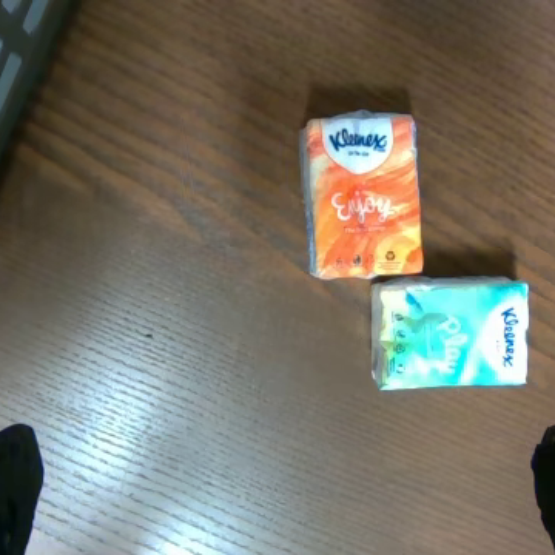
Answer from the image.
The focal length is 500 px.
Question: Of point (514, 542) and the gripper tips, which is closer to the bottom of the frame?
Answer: point (514, 542)

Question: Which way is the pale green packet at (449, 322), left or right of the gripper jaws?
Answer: right

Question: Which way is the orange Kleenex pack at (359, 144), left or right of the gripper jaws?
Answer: right

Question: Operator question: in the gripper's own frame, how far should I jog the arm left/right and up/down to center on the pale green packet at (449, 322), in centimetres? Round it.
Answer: 8 centimetres right; 5 centimetres down

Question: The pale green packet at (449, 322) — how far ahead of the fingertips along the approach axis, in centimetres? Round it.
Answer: about 13 centimetres

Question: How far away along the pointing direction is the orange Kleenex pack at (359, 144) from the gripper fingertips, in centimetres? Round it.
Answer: about 16 centimetres

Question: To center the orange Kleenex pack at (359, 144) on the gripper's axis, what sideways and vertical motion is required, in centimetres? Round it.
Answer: 4 centimetres right; 3 centimetres up

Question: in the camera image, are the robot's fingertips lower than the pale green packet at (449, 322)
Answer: yes

